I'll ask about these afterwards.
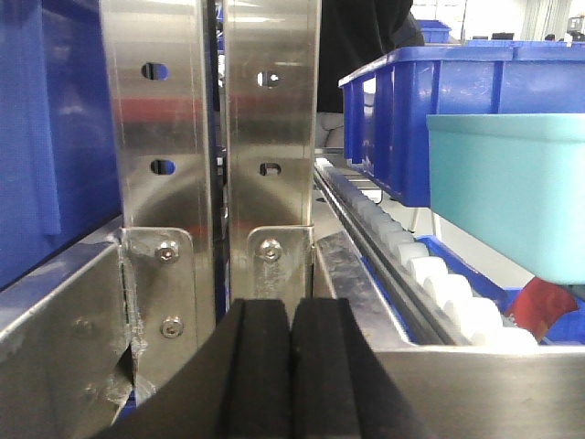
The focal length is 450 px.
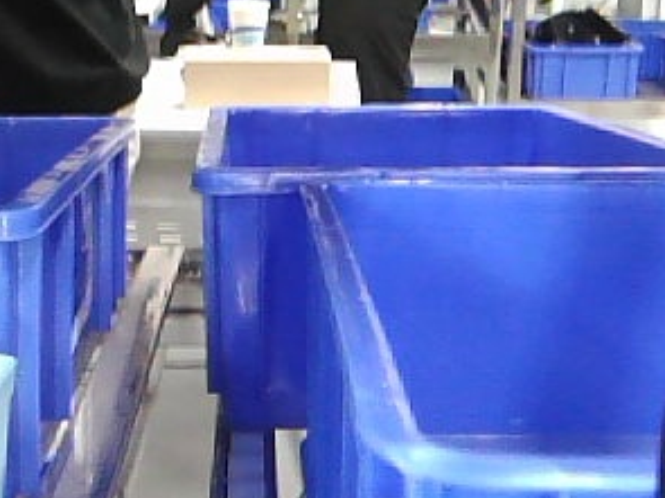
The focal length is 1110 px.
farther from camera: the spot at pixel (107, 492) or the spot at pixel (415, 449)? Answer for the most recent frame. the spot at pixel (107, 492)
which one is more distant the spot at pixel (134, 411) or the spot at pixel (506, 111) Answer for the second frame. the spot at pixel (506, 111)
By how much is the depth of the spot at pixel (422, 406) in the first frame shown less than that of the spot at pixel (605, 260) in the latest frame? 542 mm
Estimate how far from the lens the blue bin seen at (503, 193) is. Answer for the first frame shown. 338 mm
